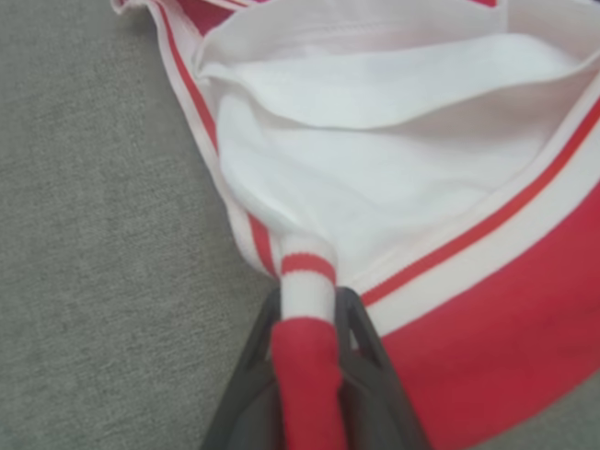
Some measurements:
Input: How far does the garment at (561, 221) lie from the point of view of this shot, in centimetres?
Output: Around 11.8 cm.
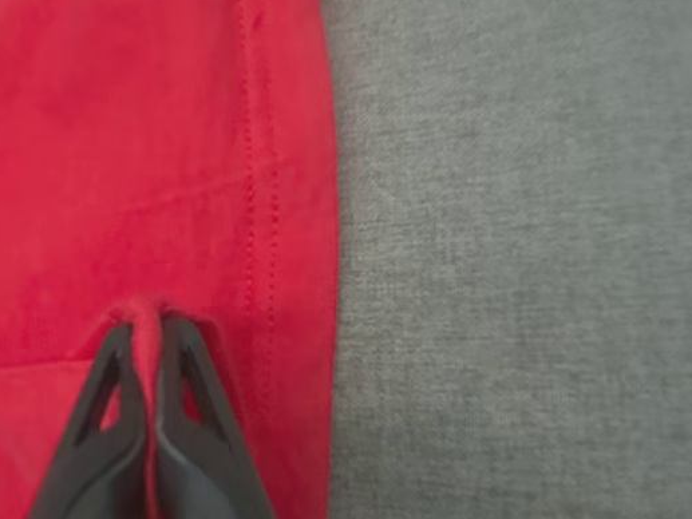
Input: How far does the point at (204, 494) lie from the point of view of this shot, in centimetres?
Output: Around 6.9 cm.
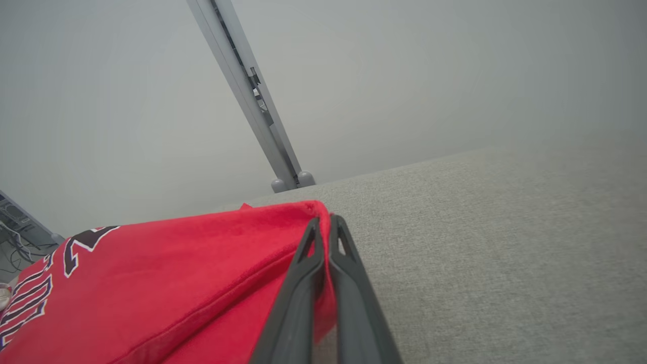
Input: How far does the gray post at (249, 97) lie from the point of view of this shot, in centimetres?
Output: Around 53.6 cm.
